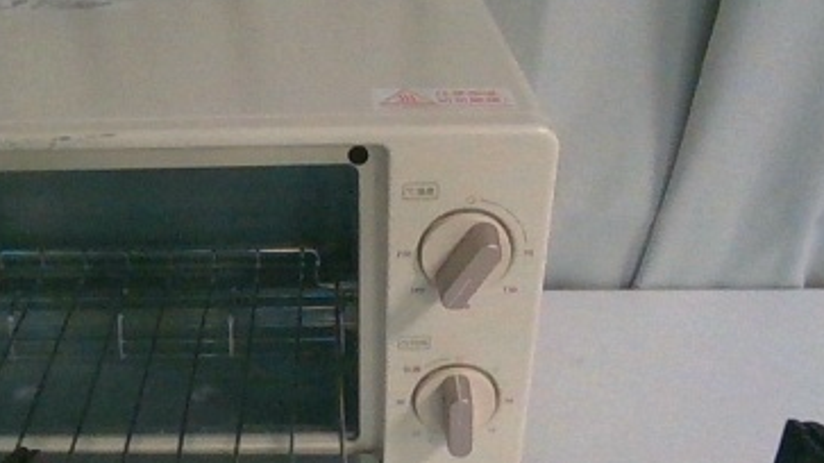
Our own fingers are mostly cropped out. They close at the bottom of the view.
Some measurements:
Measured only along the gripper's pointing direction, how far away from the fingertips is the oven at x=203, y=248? 39.3 centimeters
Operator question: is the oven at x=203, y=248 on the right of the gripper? no
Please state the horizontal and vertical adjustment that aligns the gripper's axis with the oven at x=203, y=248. left: 6.9 centimeters, down: 19.8 centimeters
